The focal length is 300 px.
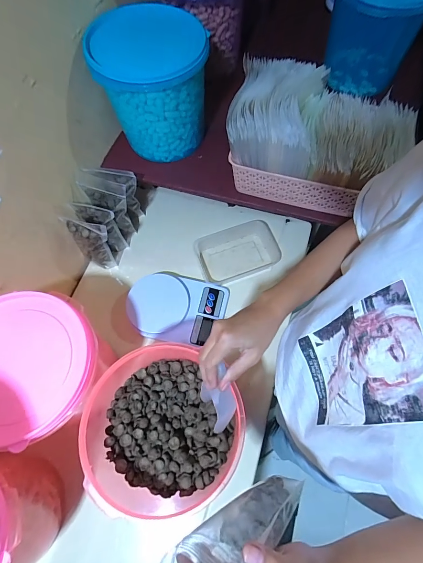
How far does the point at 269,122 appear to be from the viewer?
49.9 centimetres

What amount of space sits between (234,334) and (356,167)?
14.93 inches

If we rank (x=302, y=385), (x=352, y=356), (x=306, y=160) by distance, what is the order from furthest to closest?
1. (x=306, y=160)
2. (x=302, y=385)
3. (x=352, y=356)

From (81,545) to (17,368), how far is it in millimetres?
333

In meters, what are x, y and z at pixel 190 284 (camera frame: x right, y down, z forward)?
(-0.041, 0.007, 0.632)

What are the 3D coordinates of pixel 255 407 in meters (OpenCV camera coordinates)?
(0.084, 0.237, 0.556)

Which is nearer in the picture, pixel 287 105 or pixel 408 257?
pixel 408 257

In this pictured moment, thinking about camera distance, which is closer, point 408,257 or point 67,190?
point 408,257

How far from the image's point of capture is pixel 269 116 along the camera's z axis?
506 millimetres

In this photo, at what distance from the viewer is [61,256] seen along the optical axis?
0.629 m

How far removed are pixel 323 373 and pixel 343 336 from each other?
6.5 centimetres

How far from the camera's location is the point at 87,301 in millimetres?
654

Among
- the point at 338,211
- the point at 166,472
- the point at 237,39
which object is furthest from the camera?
the point at 237,39

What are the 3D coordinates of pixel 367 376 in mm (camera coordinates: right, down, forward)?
(125, 76, 230)

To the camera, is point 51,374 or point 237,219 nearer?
point 51,374

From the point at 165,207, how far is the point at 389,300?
60.8 cm

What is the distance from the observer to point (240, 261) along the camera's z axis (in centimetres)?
67.2

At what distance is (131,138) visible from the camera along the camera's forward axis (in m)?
0.639

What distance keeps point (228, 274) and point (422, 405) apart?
0.491 m

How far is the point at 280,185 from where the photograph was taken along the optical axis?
0.549 meters

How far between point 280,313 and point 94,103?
22.51 inches

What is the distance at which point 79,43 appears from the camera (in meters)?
0.553

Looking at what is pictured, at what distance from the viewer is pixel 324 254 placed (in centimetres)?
38.7
